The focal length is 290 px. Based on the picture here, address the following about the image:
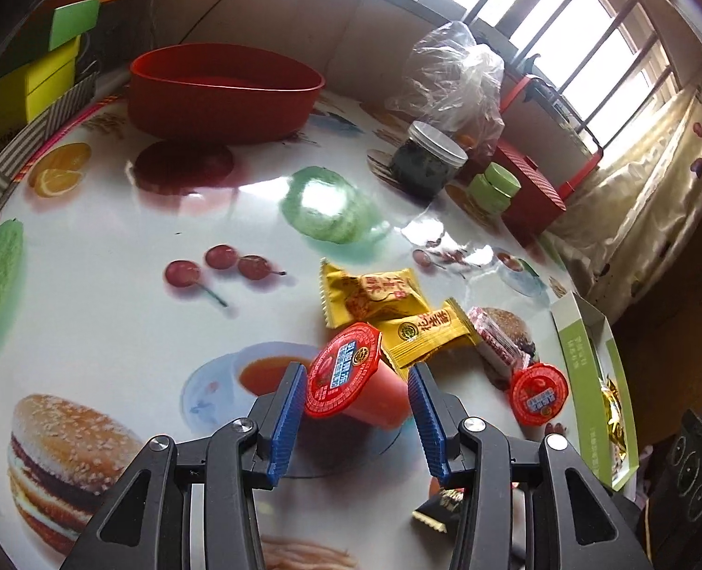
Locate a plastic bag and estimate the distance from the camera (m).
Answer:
(454, 77), 0.284 m

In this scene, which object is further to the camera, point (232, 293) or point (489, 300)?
point (489, 300)

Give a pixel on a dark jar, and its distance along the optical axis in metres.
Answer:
[427, 160], 0.267 metres

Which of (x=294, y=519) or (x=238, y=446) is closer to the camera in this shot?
(x=238, y=446)

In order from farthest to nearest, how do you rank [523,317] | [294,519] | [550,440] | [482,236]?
[482,236]
[523,317]
[294,519]
[550,440]

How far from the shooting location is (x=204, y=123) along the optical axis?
181 mm

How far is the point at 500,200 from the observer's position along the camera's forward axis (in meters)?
0.32

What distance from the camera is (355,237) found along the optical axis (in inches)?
8.10

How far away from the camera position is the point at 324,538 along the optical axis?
90mm

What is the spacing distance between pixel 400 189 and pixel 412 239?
74 millimetres

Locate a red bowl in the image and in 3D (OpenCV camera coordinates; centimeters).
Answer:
[221,96], at (-9.8, -14.4, 16.7)

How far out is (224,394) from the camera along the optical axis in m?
0.11

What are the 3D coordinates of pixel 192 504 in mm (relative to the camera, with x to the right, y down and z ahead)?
(-66, 89, 78)

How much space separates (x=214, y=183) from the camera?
0.587ft

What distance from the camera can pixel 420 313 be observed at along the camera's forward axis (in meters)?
0.17

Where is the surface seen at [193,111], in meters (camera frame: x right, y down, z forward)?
(-0.122, -0.137, 0.169)

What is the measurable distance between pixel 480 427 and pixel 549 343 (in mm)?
252

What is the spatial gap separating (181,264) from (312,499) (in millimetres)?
135

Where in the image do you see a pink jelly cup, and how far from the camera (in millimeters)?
(342, 381), 106 millimeters

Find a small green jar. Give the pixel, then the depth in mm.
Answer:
(494, 187), 318 mm

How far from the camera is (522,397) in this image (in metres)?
0.17
